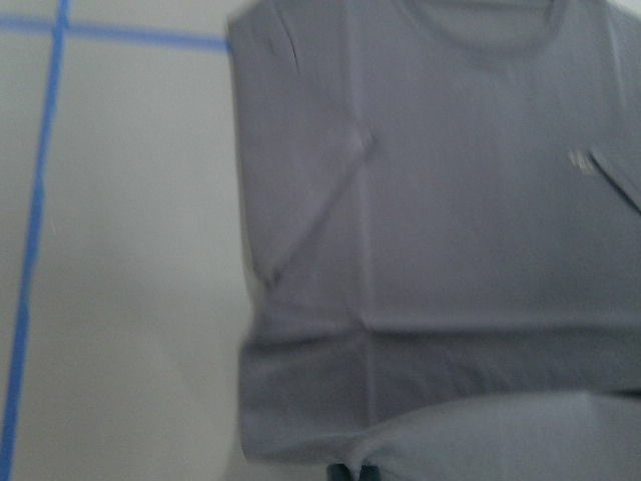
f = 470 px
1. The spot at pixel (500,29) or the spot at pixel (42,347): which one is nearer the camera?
spot at pixel (42,347)
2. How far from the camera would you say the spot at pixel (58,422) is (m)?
0.318
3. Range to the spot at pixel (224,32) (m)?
0.393
